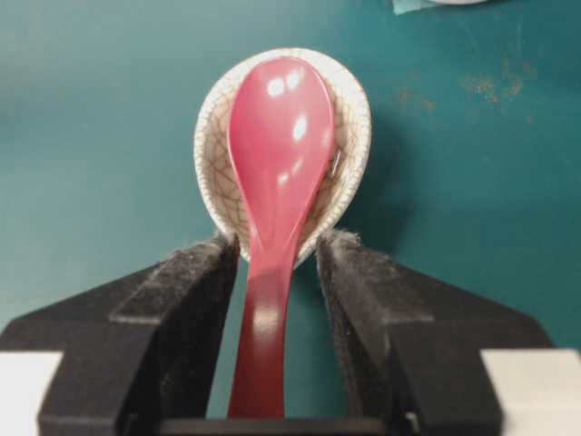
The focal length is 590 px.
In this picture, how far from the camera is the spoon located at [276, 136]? 21.6 cm
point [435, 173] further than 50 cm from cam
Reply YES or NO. NO
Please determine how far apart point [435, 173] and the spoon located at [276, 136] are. 6.3 cm
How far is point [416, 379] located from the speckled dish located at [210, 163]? 14.9 cm
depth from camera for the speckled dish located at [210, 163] 21.5 cm
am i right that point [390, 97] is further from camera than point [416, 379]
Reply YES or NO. YES
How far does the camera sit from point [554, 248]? 20.7 cm
